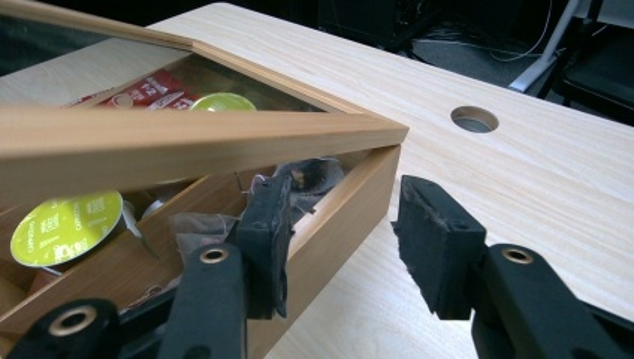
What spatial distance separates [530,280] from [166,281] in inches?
8.01

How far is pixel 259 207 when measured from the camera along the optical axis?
3.12 inches

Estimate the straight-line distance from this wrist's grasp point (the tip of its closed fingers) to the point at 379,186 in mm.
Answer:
112

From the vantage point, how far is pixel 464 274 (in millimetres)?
74

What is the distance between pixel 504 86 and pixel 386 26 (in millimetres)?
653

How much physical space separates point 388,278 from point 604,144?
0.28 m

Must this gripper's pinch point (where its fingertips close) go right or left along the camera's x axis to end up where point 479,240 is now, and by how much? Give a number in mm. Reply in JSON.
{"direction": "right", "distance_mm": 27}

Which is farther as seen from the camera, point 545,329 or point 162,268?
point 162,268

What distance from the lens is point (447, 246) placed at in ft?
0.24

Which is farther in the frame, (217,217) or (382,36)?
(382,36)

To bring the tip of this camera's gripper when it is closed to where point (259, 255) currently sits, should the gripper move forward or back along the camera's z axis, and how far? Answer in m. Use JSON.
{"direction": "back", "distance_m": 0.042}

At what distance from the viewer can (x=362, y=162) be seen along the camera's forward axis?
20.5cm

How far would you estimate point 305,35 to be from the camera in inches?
20.39

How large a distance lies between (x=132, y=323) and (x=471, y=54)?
2095 mm

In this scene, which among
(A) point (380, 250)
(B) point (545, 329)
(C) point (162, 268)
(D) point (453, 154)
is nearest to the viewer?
(B) point (545, 329)

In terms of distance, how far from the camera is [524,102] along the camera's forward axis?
37.7 centimetres

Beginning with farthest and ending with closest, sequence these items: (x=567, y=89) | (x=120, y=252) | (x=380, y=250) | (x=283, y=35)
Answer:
(x=567, y=89) > (x=283, y=35) > (x=380, y=250) > (x=120, y=252)

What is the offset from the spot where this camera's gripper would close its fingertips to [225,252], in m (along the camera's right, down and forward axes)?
(-0.028, 0.009, -0.045)

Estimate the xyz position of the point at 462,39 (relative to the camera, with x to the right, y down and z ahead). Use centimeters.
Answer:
(87.1, -83.1, 192.3)

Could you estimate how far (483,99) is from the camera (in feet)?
1.26

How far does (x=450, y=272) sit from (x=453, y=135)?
0.970 ft

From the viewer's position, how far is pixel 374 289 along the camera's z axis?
0.23m

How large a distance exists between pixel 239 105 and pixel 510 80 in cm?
175.4

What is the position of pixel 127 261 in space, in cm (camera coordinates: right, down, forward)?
(-10.5, 4.6, 18.0)

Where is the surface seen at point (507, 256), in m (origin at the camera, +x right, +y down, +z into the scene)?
(0.040, 0.016, 0.068)

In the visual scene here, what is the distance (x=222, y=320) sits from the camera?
0.05 meters

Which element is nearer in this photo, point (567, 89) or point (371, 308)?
point (371, 308)
